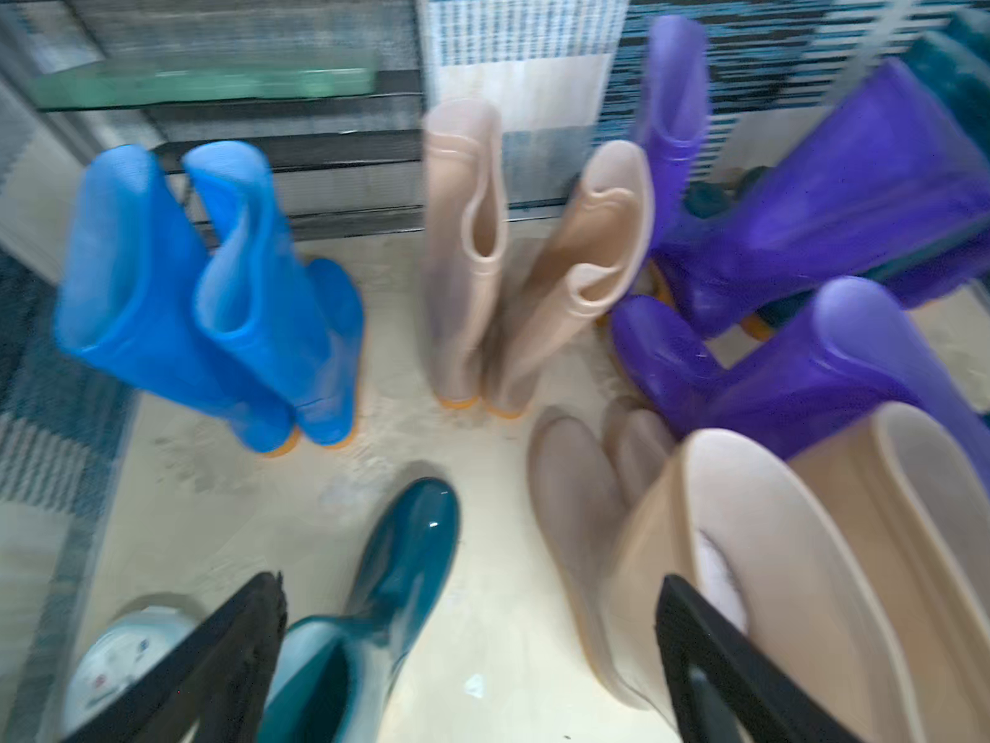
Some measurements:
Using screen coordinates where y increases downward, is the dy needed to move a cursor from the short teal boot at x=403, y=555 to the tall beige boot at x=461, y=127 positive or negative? Negative.
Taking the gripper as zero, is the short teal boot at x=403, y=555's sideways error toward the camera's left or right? Left.
